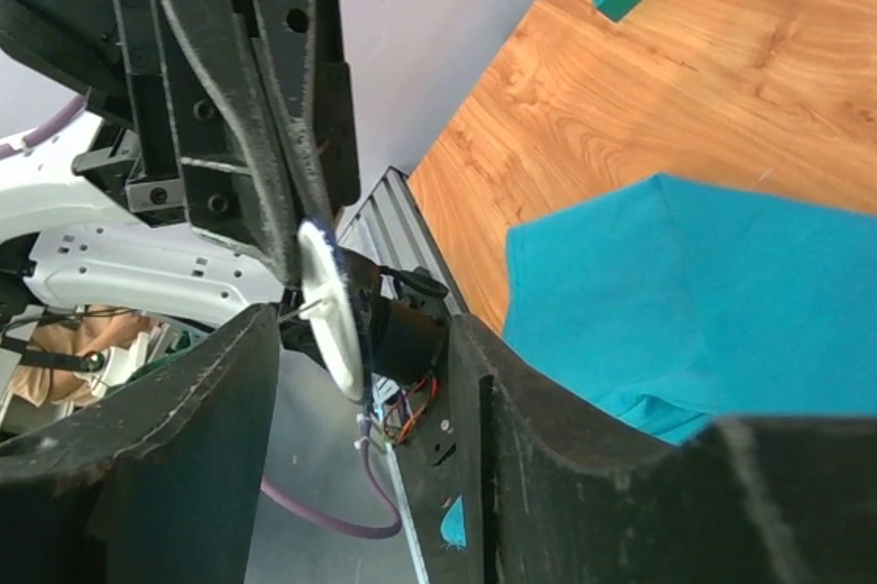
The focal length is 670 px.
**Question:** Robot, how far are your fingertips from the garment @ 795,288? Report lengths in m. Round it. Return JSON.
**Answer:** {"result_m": 0.25}

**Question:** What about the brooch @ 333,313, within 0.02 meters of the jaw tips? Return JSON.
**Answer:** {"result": true}

